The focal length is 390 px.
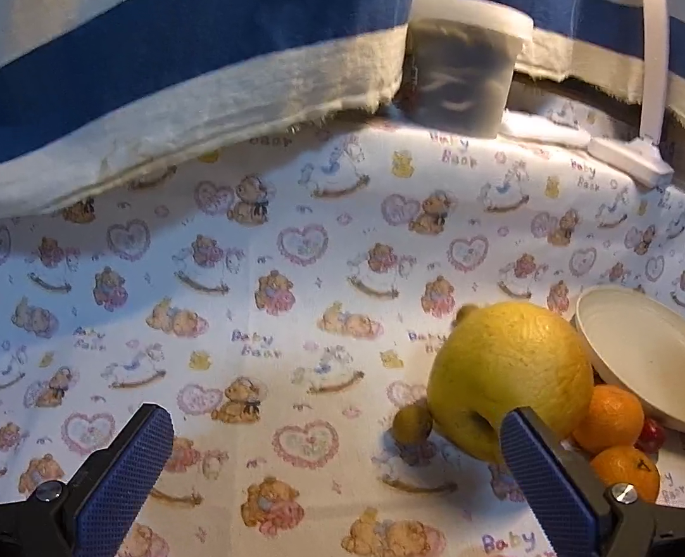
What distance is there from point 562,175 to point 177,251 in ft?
1.016

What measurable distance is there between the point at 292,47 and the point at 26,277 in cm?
26.3

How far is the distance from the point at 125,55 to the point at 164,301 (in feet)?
0.592

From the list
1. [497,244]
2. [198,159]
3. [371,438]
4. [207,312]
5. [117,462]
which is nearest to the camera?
[117,462]

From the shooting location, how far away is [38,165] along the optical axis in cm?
16.8

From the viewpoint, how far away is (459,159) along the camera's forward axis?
0.261m

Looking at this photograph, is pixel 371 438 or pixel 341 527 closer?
pixel 341 527

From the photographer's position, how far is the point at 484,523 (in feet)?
0.525

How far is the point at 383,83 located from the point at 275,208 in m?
0.112

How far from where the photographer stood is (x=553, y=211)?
291 mm

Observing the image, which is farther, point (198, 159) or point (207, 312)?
point (207, 312)

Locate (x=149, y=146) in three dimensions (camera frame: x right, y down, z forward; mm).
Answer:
(-105, -74, 187)

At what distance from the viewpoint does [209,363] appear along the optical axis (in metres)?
0.245

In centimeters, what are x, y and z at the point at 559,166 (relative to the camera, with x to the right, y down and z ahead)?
(17.8, -9.3, 27.4)

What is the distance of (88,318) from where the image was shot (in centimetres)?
25.9

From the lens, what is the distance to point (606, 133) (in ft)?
1.229

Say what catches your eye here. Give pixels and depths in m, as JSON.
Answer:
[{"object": "small greenish-yellow fruit", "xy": [412, 423], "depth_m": 0.193}, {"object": "striped towel", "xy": [145, 30], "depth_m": 0.161}, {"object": "large yellow pomelo", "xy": [513, 372], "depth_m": 0.157}, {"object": "white cloth", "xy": [271, 315], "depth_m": 0.287}]

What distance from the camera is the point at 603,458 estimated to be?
159mm
